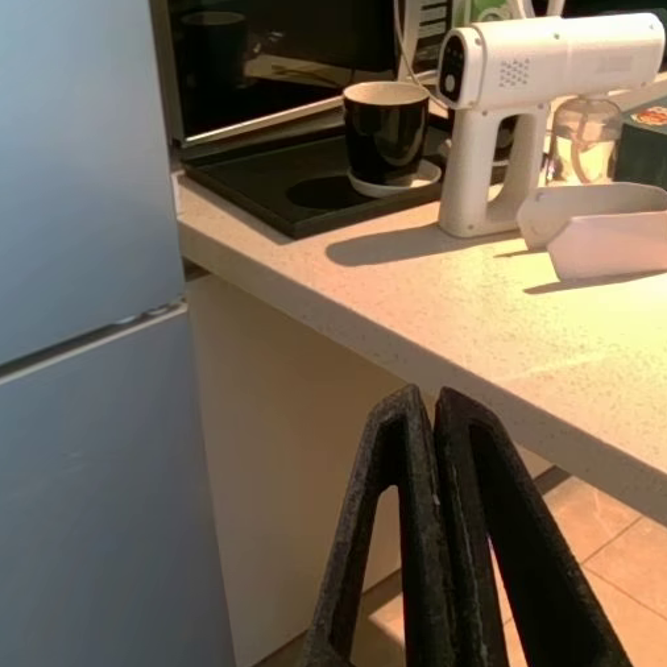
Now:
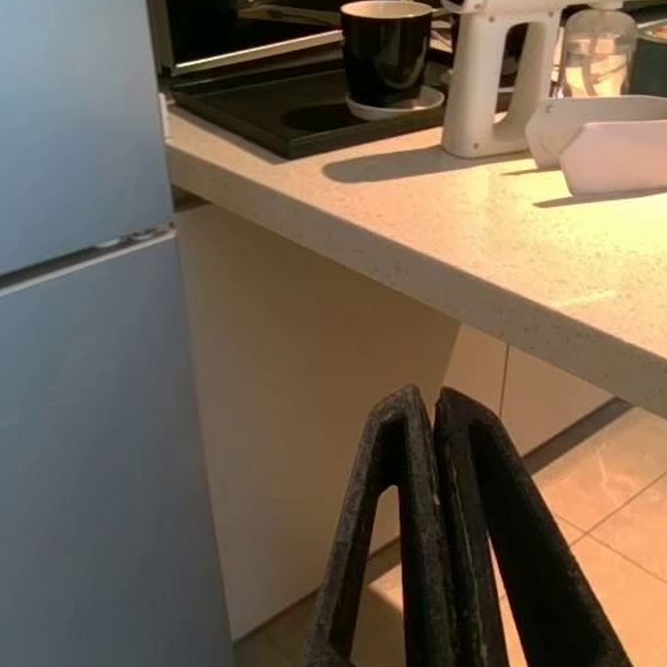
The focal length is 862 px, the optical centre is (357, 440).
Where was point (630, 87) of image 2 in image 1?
[617, 164]
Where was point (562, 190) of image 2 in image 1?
[550, 275]
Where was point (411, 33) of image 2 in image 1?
[410, 113]
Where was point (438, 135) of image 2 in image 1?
[435, 212]
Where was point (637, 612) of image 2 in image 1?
[628, 643]
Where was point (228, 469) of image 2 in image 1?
[234, 514]
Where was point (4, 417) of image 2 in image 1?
[26, 483]
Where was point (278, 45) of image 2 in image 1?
[284, 114]
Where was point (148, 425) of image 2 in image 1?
[159, 483]
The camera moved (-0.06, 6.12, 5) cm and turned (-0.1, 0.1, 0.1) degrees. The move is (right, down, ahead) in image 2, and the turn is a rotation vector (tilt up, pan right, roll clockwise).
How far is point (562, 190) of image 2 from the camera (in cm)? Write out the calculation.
Same point in image 1: (550, 275)
Lens distortion: small
With the camera's turn undone = (550, 275) rotated by (0.1, -0.1, -0.1) degrees = (548, 273)
Shift in y = 273 - 190 = 83 px
Pixels from centre = 273 - 440 = -167 px
Depth = (focal length * move down - pixels from centre * move ahead) / shift = (862 * 6.12 - (-167) * 5) / 83 = (5275.44 - (-835)) / 83 = 6110.44 / 83 = 73.6 cm
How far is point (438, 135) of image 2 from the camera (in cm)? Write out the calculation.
Same point in image 1: (435, 212)
Lens distortion: small
With the camera's turn undone = (435, 212) rotated by (0.1, -0.1, -0.1) degrees = (433, 210)
Shift in y = 210 - 135 = 75 px
Pixels from centre = 210 - 440 = -230 px
Depth = (focal length * move down - pixels from centre * move ahead) / shift = (862 * 6.12 - (-230) * 5) / 75 = (5275.44 - (-1150)) / 75 = 6425.44 / 75 = 85.7 cm
